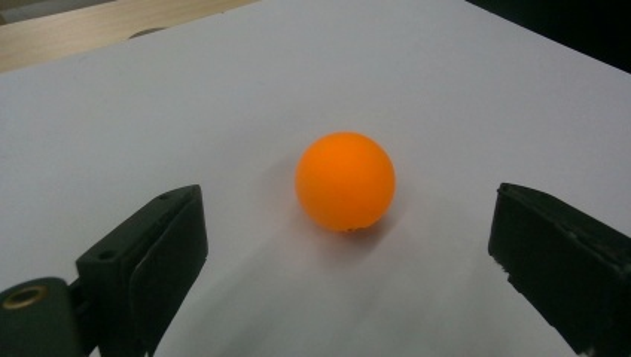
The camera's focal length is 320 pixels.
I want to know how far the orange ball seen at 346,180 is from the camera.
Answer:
11.6 centimeters
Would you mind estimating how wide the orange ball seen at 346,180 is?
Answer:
3.8 centimeters
